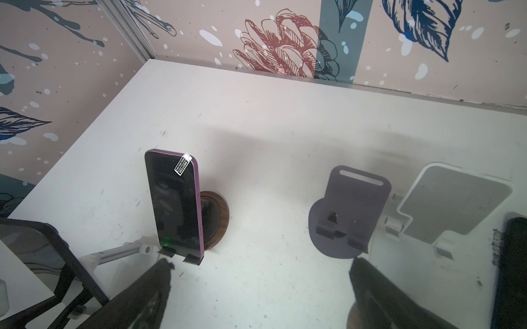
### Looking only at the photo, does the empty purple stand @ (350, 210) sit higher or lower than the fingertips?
Higher

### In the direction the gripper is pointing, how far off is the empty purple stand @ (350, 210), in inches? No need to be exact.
4

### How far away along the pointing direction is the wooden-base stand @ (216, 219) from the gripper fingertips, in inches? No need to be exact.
7

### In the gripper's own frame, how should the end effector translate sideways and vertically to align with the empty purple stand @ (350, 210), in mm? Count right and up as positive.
(+99, -52)

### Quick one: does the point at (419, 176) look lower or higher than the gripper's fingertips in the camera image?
Higher

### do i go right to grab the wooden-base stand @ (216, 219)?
No

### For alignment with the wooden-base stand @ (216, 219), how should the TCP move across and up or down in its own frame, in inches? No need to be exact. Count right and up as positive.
(-3, -5)

